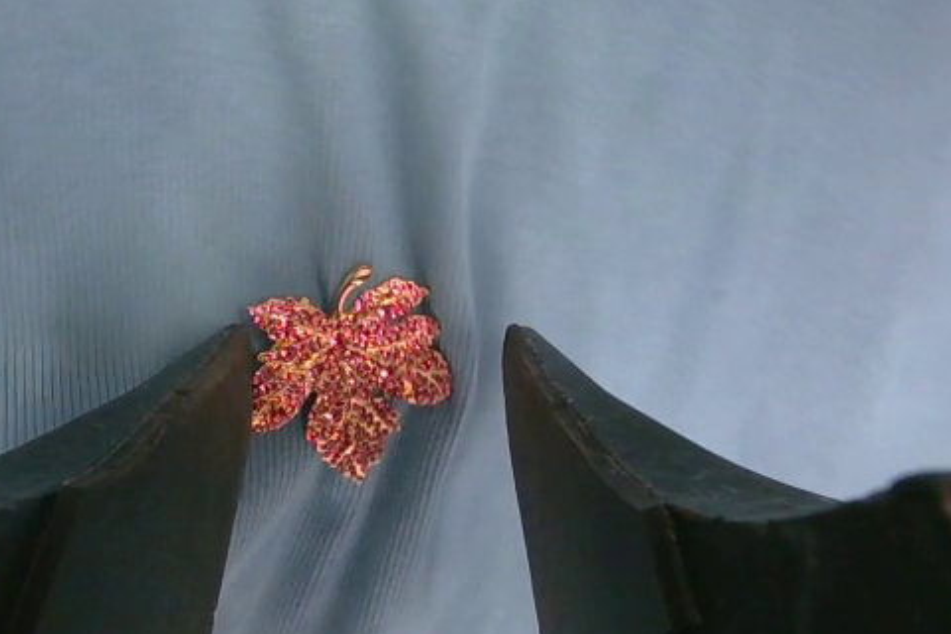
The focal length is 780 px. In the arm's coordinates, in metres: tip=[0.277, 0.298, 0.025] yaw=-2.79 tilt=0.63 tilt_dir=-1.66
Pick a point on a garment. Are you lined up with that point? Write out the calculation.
Garment: at (587, 32)
Going straight down, the gripper lands at: (368, 330)
Error right in the image ~ 0.046 m
Error up in the image ~ 0.057 m
Image right, in the arm's axes = (cos(yaw), sin(yaw)) = (cos(-2.79), sin(-2.79)) = (-0.939, -0.344)
Image up, in the arm's axes = (-sin(yaw), cos(yaw)) = (0.344, -0.939)
Move = error right * image right + error up * image up = 0.046 * (-0.939, -0.344) + 0.057 * (0.344, -0.939) = (-0.024, -0.069) m
Target = tip + move = (0.277, 0.298) + (-0.024, -0.069) = (0.253, 0.229) m
Distance to move = sqrt((-0.024)**2 + (-0.069)**2) = 0.073 m
Lined up (within 0.02 m)? 0.073 >= 0.02, so no
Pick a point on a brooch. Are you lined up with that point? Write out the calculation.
Brooch: at (349, 373)
Going straight down, the gripper lands at: (368, 330)
Error right in the image ~ -0.004 m
Error up in the image ~ -0.008 m
Image right, in the arm's axes = (cos(yaw), sin(yaw)) = (cos(-2.79), sin(-2.79)) = (-0.939, -0.344)
Image up, in the arm's axes = (-sin(yaw), cos(yaw)) = (0.344, -0.939)
Move = error right * image right + error up * image up = -0.004 * (-0.939, -0.344) + (-0.008) * (0.344, -0.939) = (0.001, 0.009) m
Target = tip + move = (0.277, 0.298) + (0.001, 0.009) = (0.278, 0.307) m
Distance to move = sqrt(0.001**2 + 0.009**2) = 0.009 m
Lined up (within 0.02 m)? 0.009 < 0.02, so yes
